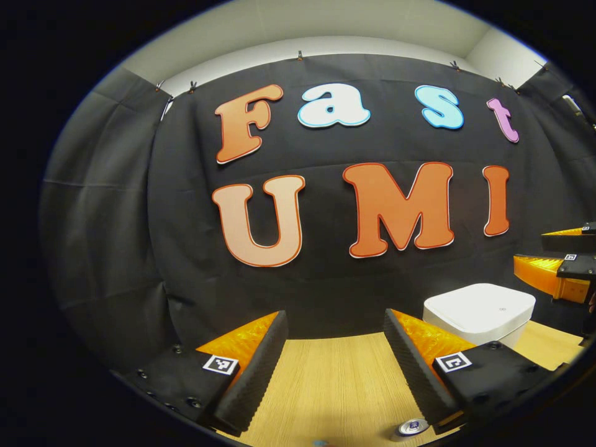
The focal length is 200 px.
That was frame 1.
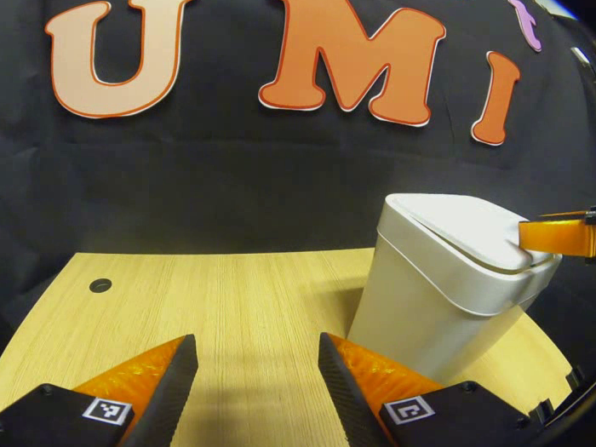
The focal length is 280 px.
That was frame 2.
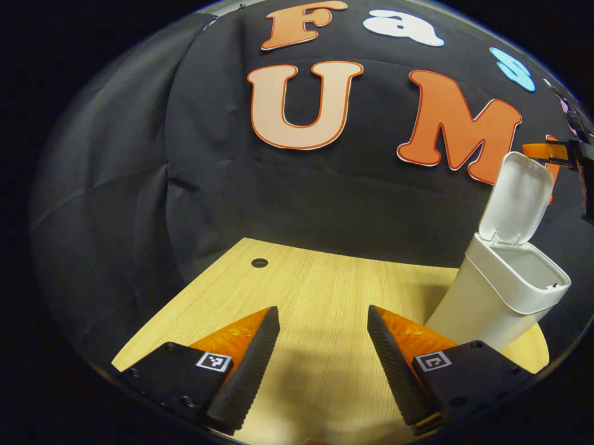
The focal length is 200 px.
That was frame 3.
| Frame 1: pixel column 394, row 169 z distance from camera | 49 cm |
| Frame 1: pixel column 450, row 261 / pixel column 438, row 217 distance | 17 cm |
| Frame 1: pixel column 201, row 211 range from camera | 60 cm |
